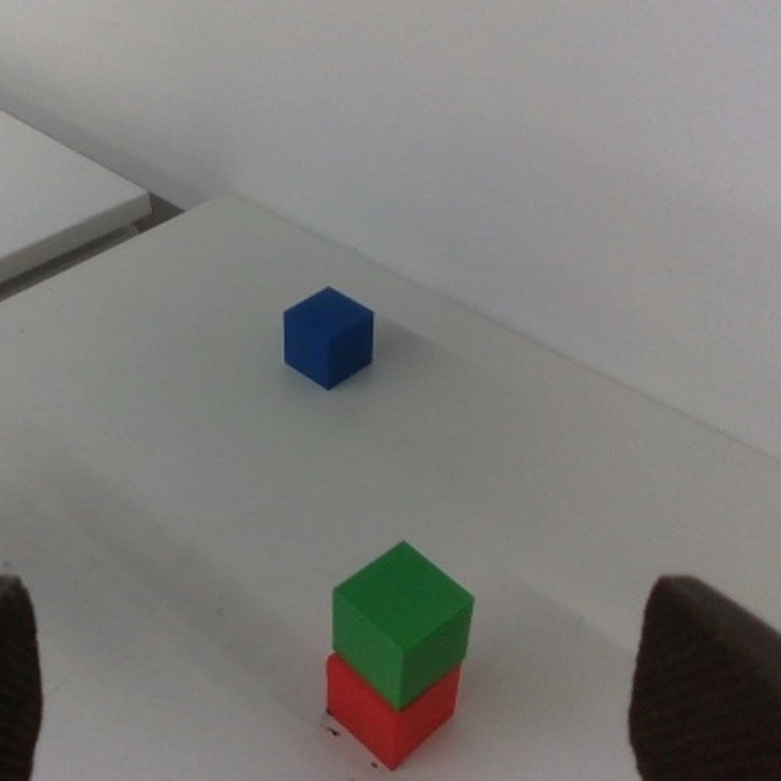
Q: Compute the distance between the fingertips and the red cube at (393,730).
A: 0.409 m away.
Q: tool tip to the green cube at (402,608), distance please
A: 0.361 m, roughly.
